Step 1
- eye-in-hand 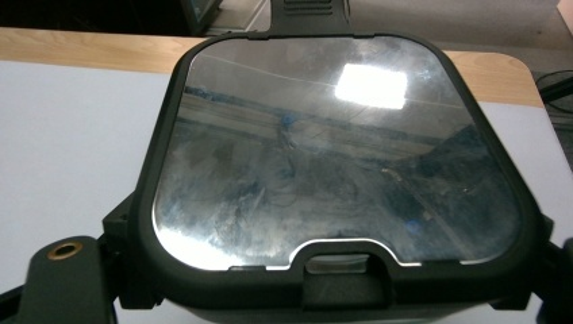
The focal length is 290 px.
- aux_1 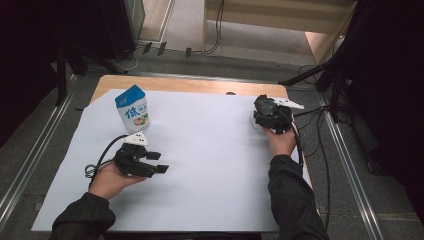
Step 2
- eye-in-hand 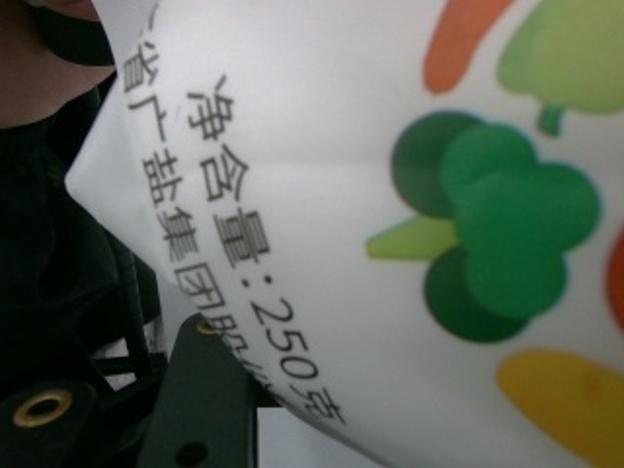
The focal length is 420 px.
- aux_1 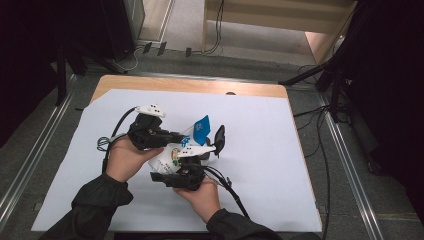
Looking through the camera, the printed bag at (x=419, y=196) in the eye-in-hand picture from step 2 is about 0.051 m away.
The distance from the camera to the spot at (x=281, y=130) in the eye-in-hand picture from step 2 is 0.058 m.
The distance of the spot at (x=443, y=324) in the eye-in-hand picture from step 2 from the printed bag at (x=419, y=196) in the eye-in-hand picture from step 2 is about 0.017 m.
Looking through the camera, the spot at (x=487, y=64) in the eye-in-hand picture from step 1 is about 0.261 m away.
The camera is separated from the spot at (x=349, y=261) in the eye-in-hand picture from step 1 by 0.064 m.
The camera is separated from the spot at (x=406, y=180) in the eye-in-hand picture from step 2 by 0.051 m.
